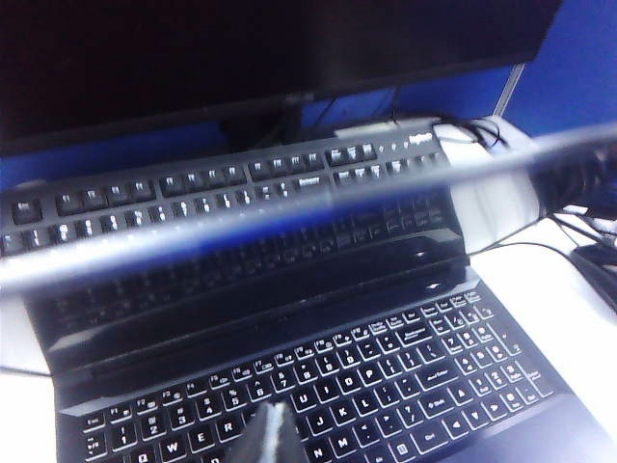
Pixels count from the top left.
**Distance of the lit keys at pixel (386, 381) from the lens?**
33.6 cm

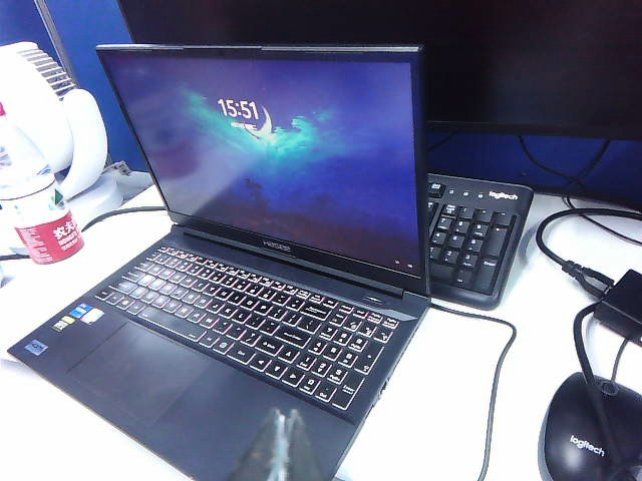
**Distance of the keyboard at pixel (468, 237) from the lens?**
48.7 cm

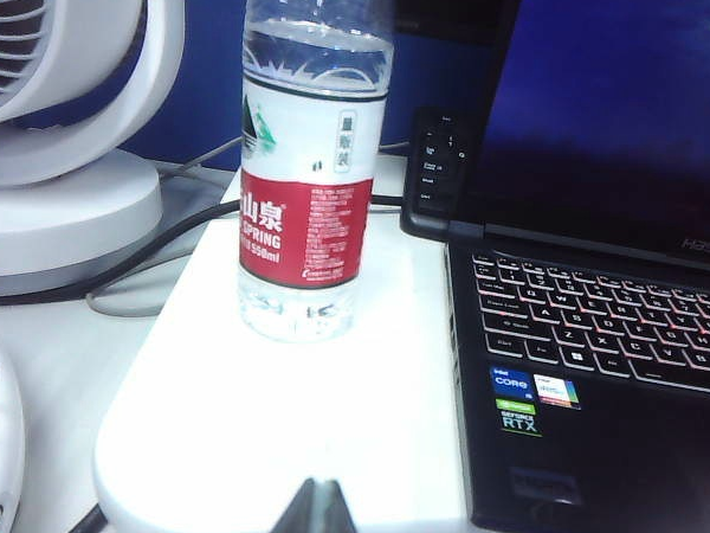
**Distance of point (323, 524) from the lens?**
8.4 cm

